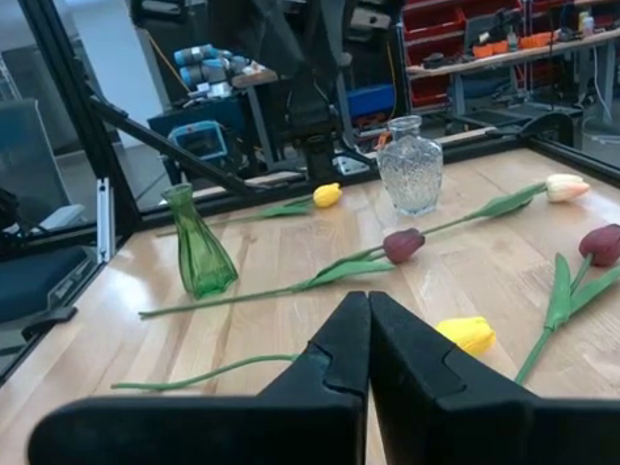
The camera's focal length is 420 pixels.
Can you tell me whether the green vase or the yellow tulip near column 468, row 330 is closer to the gripper's fingertips? Answer in JSON. Answer: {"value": "yellow tulip"}
Which way, left or right, should the dark maroon tulip near column 606, row 240 be dragged across the image to reach the green vase? Answer in JSON. Answer: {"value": "left"}
Does moving the gripper forward 170mm result in the fingertips passing the dark maroon tulip near column 606, row 240? Answer in JSON. Answer: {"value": false}
